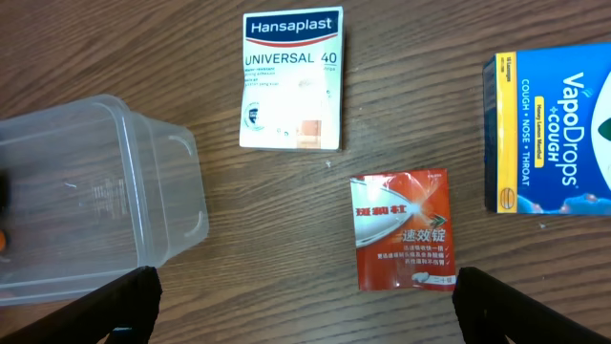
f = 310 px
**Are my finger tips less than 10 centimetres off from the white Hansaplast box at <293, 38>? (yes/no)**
No

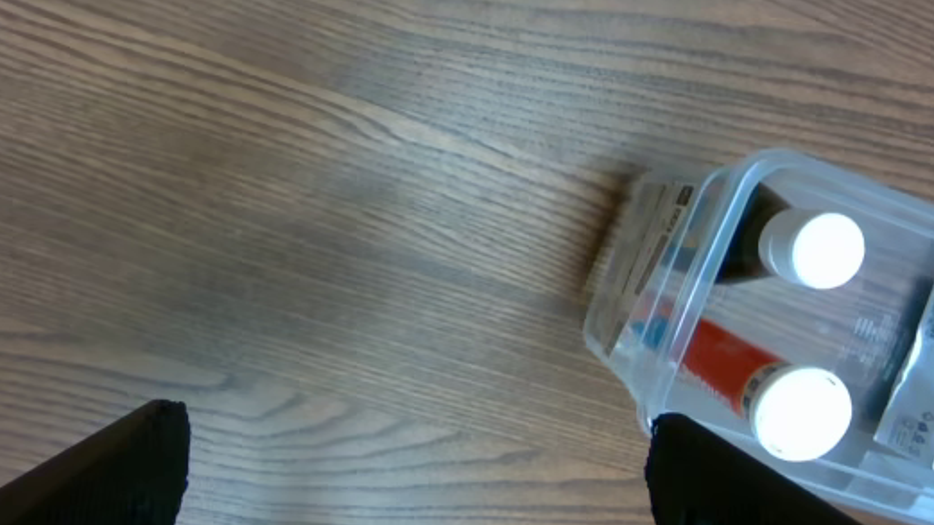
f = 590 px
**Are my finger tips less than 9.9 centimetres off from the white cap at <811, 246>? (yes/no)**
No

